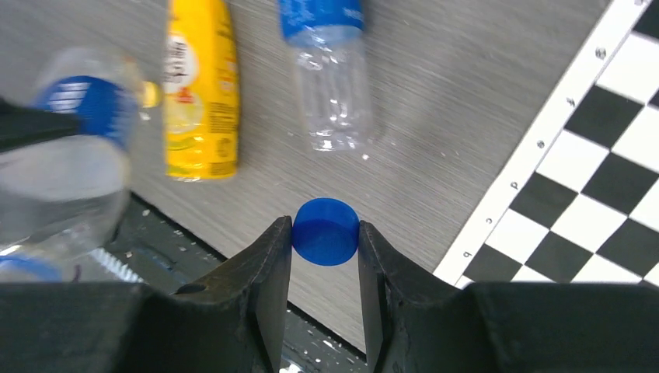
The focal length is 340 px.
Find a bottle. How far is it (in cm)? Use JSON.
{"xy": [321, 22], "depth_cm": 25.0}
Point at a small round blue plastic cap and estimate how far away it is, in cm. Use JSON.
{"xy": [326, 224], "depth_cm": 14.0}
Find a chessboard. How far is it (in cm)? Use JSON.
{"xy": [561, 227], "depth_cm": 27.3}
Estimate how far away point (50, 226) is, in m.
0.14
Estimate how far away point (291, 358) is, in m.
0.40
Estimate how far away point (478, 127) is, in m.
0.28
